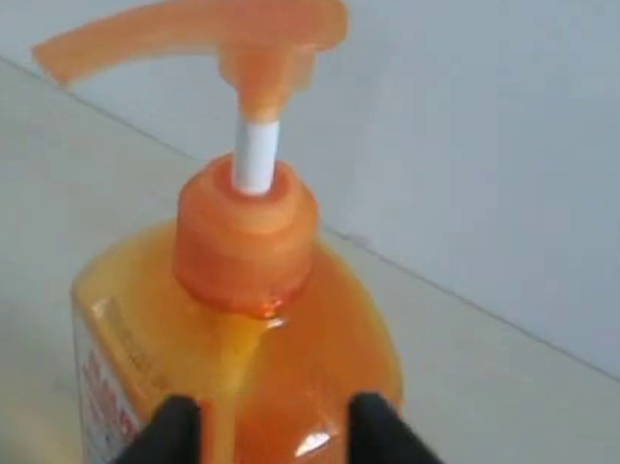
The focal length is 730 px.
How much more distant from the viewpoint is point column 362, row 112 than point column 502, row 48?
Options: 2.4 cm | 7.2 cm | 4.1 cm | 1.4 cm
7.2 cm
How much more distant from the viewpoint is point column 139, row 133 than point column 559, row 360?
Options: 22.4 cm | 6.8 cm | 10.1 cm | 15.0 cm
10.1 cm
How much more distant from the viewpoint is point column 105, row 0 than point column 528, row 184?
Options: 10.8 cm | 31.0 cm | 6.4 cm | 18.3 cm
10.8 cm
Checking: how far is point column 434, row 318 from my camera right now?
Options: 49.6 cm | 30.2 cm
49.6 cm
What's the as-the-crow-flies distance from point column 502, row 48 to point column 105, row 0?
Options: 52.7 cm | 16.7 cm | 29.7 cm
29.7 cm
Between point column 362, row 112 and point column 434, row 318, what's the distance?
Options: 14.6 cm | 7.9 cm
14.6 cm
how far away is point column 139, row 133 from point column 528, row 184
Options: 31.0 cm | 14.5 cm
31.0 cm
